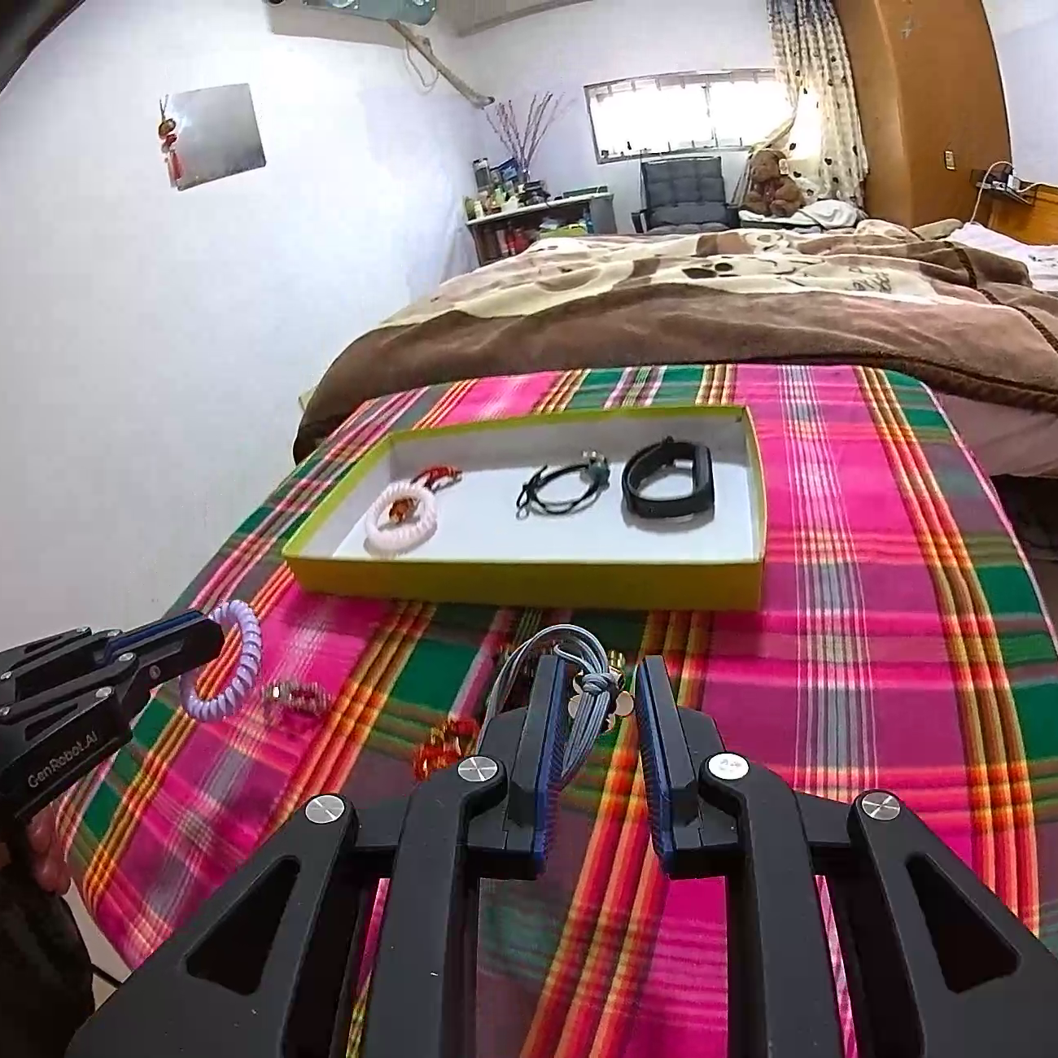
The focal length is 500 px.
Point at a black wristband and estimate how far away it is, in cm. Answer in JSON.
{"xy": [665, 453], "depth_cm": 31.6}
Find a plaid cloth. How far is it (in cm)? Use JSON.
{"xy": [900, 659], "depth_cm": 18.6}
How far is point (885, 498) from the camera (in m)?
0.266
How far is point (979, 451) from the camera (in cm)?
62.1
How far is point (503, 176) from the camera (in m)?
2.383
